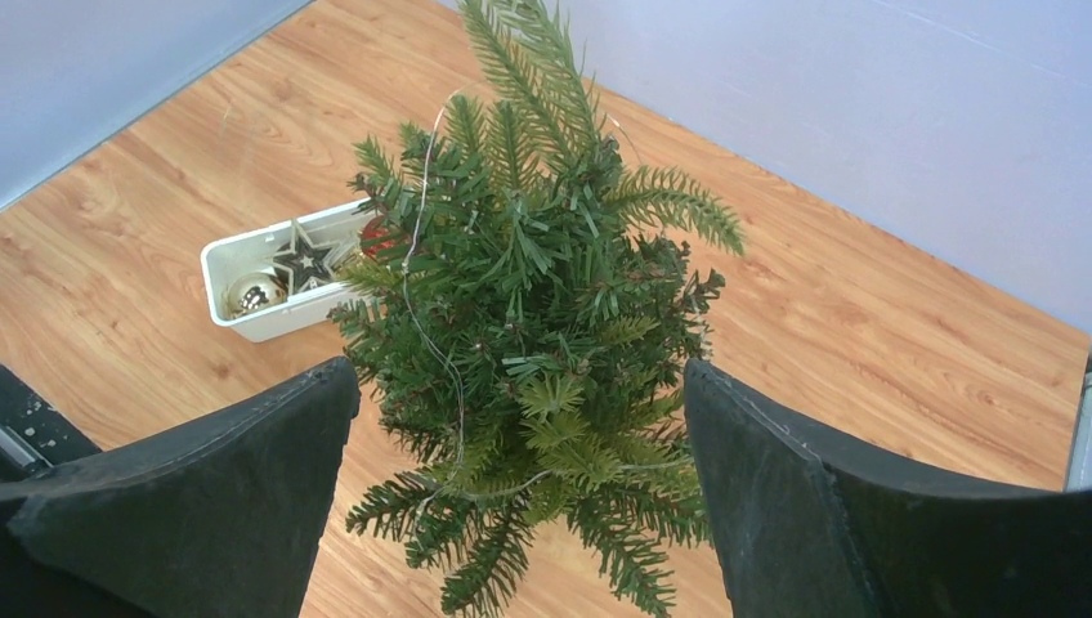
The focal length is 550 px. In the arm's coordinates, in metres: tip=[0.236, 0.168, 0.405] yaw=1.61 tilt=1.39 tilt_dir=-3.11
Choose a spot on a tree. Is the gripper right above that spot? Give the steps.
Tree: at (524, 328)
Going straight down, the gripper lands at: (513, 438)
Offset right in the picture ≈ 0.002 m
Offset up in the picture ≈ 0.029 m
Picture right, in the arm's axes = (cos(yaw), sin(yaw)) = (cos(1.61), sin(1.61)) = (-0.039, 0.999)
Picture up, in the arm's axes = (-sin(yaw), cos(yaw)) = (-0.999, -0.039)
Move = offset right * picture right + offset up * picture up = 0.002 * (-0.039, 0.999) + 0.029 * (-0.999, -0.039) = (-0.029, 0.001) m
New position = tip + move = (0.236, 0.168) + (-0.029, 0.001) = (0.207, 0.169) m
Length of the move = sqrt((-0.029)^2 + 0.001^2) = 0.029 m
Lined up (within 0.02 m)? 0.029 >= 0.02, so no
